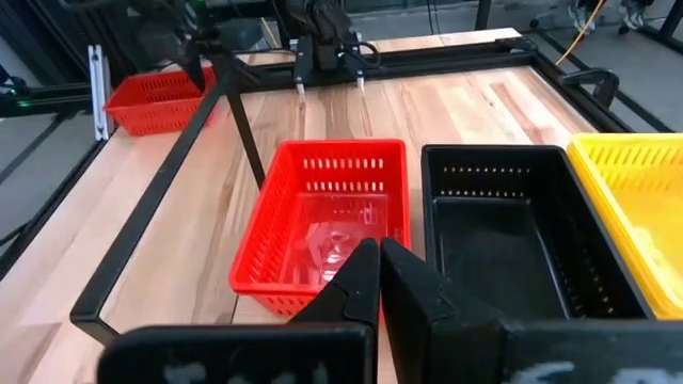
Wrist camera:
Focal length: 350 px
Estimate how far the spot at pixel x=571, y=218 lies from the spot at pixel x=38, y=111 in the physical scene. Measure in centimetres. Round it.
86 cm

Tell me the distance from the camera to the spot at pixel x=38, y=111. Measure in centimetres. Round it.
64 cm

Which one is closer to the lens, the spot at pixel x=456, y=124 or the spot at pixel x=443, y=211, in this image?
the spot at pixel x=443, y=211

